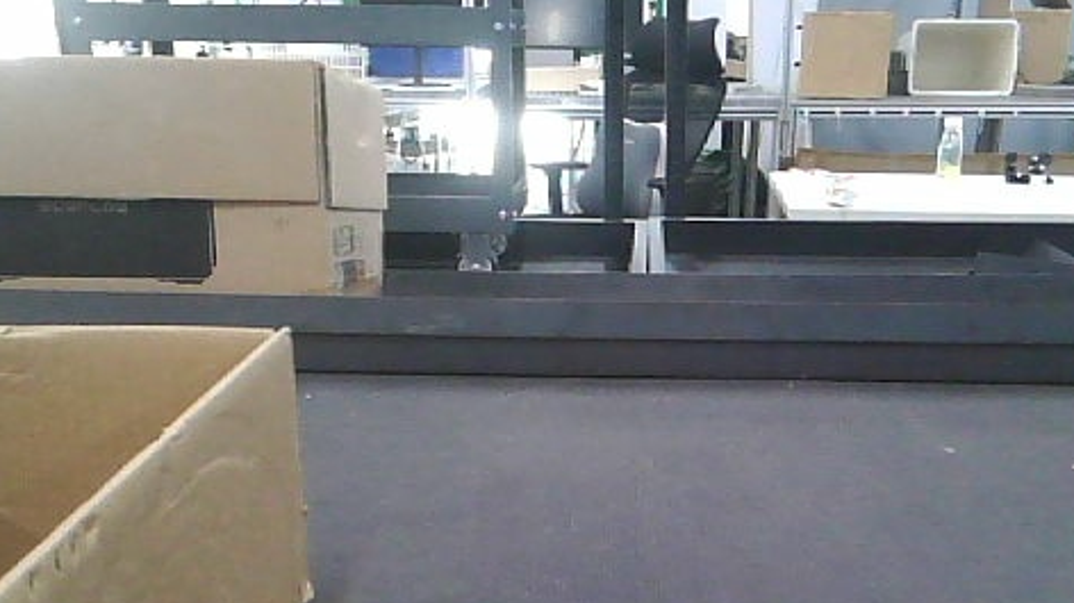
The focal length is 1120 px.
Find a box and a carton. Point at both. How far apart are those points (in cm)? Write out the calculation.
Box: pixel (121, 174), depth ≈ 104.6 cm
Carton: pixel (121, 549), depth ≈ 35.5 cm
Gap across the image ≈ 38.6 cm
Depth gap = 104.6 - 35.5 = 69.1 cm
Distance = √(gap across the image² + depth gap²) = √(38.6² + 69.1²) = 79.2 cm
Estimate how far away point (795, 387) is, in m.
1.065
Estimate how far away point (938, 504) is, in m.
0.826
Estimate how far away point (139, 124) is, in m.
1.031
